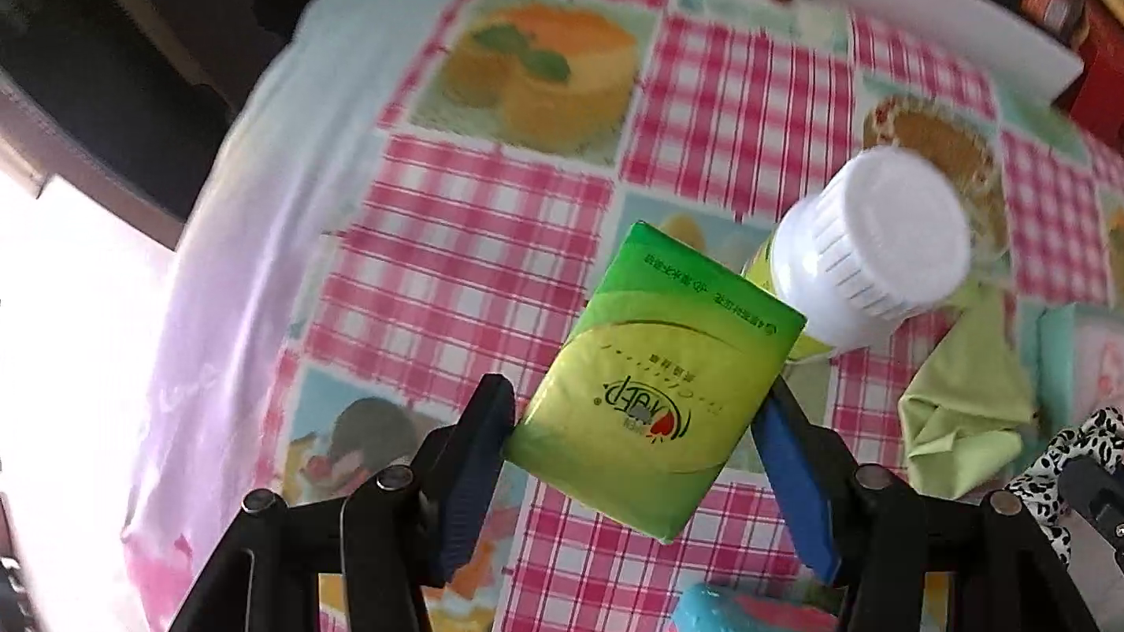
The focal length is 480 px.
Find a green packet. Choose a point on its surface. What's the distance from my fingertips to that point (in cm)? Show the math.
Where the fingertips would meet: pixel (627, 386), depth ≈ 13.1 cm
Green packet: pixel (662, 374), depth ≈ 10.3 cm
Ahead = object depth − fingertip depth = 10.3 − 13.1 = -2.8 cm
Right of the fingertips ≈ 0.8 cm
Down from the fingertips ≈ -1.0 cm
Distance = √(ahead² + right² + down²) = √((-2.8)² + 0.8² + (-1.0)²) = 3.1 cm
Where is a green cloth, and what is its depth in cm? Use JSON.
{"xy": [965, 407], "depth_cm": 18.3}
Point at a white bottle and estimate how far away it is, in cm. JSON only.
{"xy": [873, 250], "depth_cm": 12.0}
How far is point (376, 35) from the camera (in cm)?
25.9
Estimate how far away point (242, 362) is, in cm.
18.6
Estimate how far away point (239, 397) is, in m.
0.181
